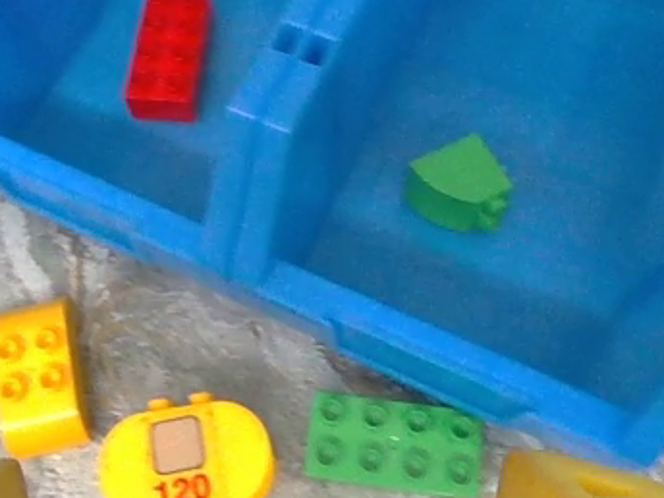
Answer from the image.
What's the physical length of the green lego at <375, 442>?
1: 64 mm 2: 105 mm 3: 39 mm

1

depth from camera for the green lego at <375, 442>
1: 281 mm 2: 152 mm 3: 82 mm 4: 45 mm

1

Give your best guess for how wide the green lego at <375, 442> is.
1: 32 mm 2: 70 mm

1

